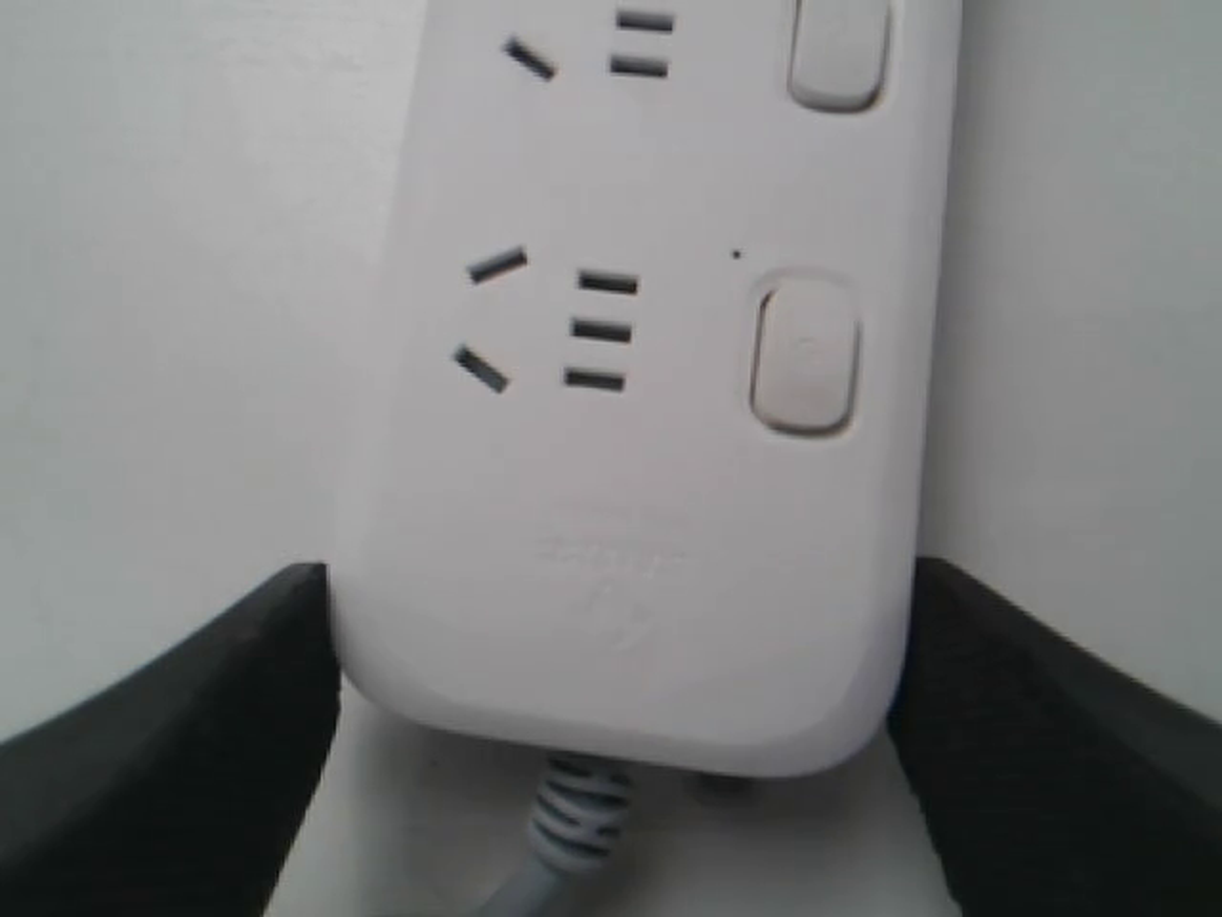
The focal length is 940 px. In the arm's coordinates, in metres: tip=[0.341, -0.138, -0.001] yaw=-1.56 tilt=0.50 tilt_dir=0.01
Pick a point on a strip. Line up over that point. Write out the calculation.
Strip: at (632, 478)
Where the gripper would land: (620, 666)
Offset right in the image ≈ 0.001 m
Offset up in the image ≈ 0.022 m
Image right, in the arm's axes = (cos(yaw), sin(yaw)) = (cos(-1.56), sin(-1.56)) = (0.011, -1.000)
Image up, in the arm's axes = (-sin(yaw), cos(yaw)) = (1.000, 0.011)
Move = offset right · image right + offset up · image up = 0.001 · (0.011, -1.000) + 0.022 · (1.000, 0.011) = (0.022, -0.001) m
Goal = tip + move = (0.341, -0.138) + (0.022, -0.001) = (0.363, -0.139) m
Length of the move = √(0.022² + (-0.001)²) = 0.022 m
Already lined up (within 0.02 m)? 0.022 ≥ 0.02, so no
